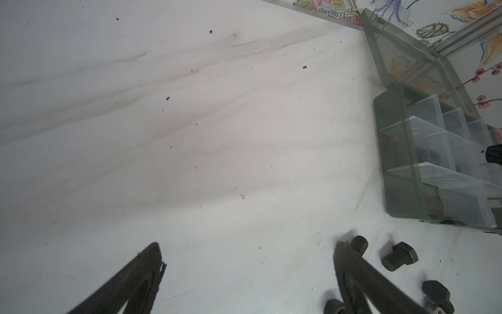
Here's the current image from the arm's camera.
**Is the gripper going to be short of the black screw located at <403, 255> even after moving 20 cm in the direction it points? Reply YES or NO.**
NO.

**teleop check: sideways distance from claw to the black screw located at <403, 255>? In centimeters, please.**
Right 20.0 cm.

